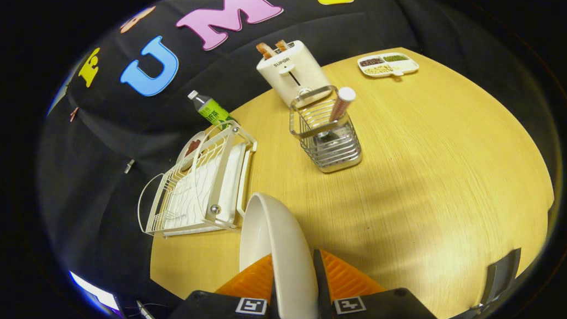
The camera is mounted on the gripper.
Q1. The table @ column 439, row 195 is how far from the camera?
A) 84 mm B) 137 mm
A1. B) 137 mm

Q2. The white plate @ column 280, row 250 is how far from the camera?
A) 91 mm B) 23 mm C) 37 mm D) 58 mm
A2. A) 91 mm

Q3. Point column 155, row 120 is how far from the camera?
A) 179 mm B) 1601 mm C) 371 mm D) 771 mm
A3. D) 771 mm

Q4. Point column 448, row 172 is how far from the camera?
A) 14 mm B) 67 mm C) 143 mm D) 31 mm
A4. C) 143 mm

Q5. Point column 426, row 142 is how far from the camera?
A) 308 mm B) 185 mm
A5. B) 185 mm

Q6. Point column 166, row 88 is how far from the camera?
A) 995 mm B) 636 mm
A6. B) 636 mm

